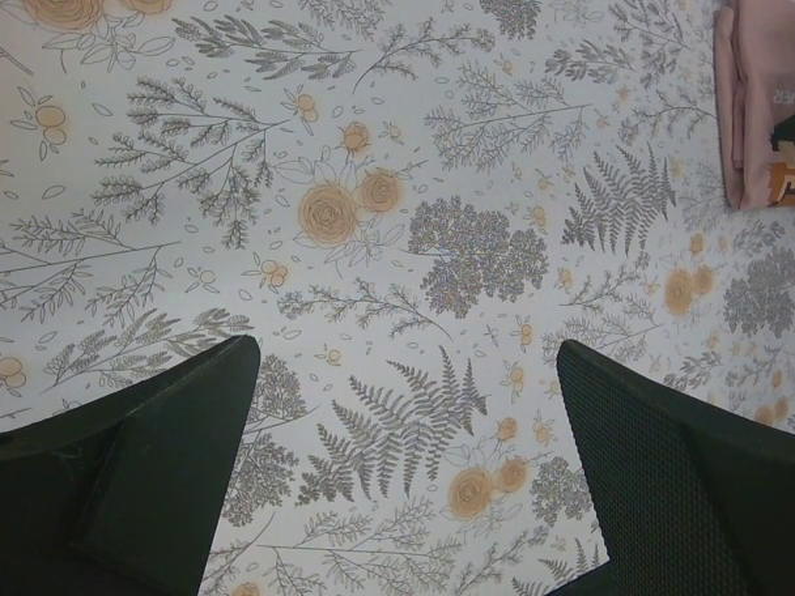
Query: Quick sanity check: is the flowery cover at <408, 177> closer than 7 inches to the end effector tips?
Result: No.
